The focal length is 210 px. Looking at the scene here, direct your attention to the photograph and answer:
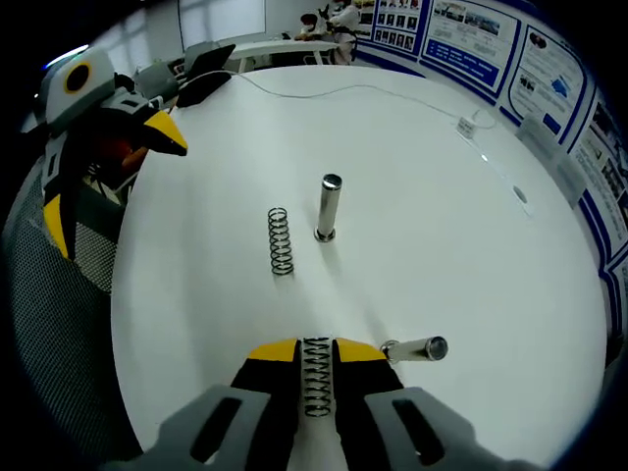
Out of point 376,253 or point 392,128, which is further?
point 392,128

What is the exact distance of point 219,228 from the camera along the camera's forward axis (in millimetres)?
162

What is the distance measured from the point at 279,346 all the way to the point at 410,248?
0.128m

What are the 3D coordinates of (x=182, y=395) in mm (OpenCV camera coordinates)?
(-96, 108, 91)

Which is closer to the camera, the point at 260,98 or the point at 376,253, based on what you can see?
the point at 376,253

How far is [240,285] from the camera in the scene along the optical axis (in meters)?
0.139

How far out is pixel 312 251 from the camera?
0.155 meters

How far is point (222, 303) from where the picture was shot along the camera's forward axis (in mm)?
131

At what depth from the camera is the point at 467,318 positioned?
13.0 centimetres

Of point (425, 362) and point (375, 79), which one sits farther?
point (375, 79)

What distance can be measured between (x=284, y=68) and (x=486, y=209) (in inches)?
26.34

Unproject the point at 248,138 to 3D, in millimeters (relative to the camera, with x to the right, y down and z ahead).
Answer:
(-89, -134, 233)

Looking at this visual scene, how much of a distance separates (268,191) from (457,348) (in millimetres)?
212

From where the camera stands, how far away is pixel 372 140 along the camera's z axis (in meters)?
0.242

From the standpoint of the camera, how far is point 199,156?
215 millimetres

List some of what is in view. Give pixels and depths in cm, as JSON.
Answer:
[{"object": "pin", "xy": [328, 207], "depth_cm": 12.8}, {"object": "spring", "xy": [315, 379], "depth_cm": 11.3}]

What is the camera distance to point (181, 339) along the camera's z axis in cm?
11.3

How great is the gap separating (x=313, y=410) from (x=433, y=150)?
0.331m
